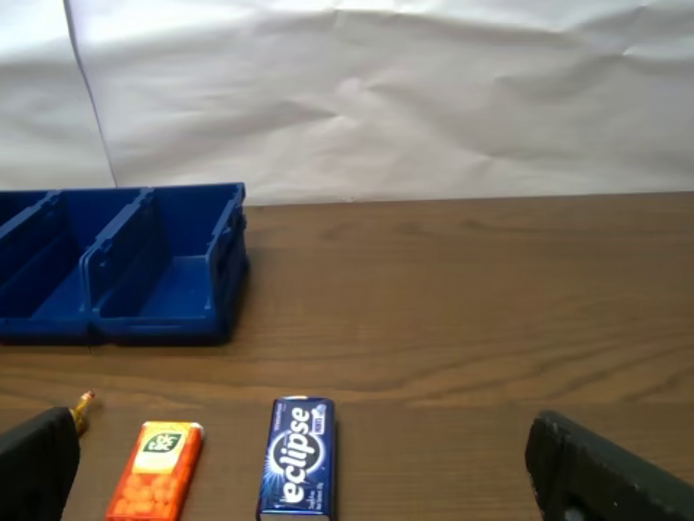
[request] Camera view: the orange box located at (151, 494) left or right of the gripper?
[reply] left
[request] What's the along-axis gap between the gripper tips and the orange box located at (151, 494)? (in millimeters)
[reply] 90 mm
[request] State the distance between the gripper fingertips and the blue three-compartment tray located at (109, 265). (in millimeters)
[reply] 322 mm
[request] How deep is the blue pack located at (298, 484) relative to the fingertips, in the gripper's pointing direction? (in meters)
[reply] 0.089 m
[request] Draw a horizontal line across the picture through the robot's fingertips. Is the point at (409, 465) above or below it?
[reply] below
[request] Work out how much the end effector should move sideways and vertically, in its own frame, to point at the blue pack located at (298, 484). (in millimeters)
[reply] left 6 mm; down 143 mm
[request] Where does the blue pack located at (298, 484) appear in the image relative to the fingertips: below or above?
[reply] below
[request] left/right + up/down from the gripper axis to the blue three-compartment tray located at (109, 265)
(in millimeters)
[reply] left 163 mm; down 106 mm
